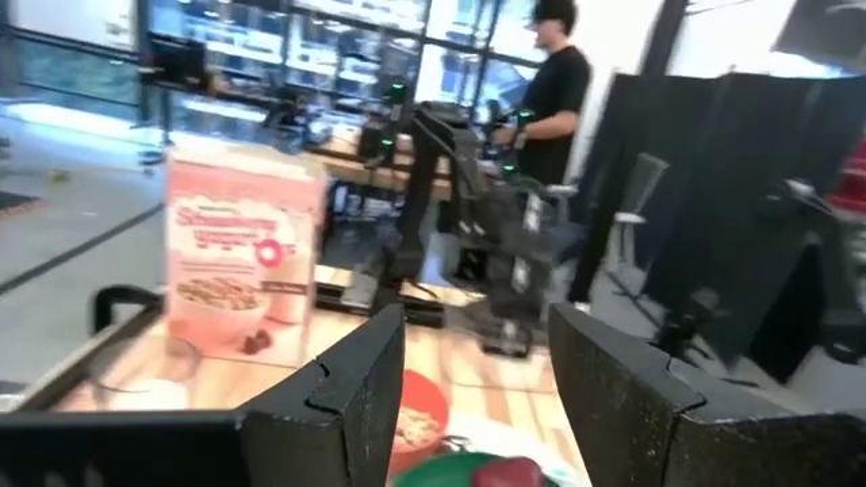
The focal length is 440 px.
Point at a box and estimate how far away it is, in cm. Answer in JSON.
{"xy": [248, 190], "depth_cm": 57.4}
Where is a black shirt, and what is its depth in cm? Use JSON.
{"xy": [558, 87], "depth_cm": 230.2}
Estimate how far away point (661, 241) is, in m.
3.585
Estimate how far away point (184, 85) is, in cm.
375.5
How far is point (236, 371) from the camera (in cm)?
64.6
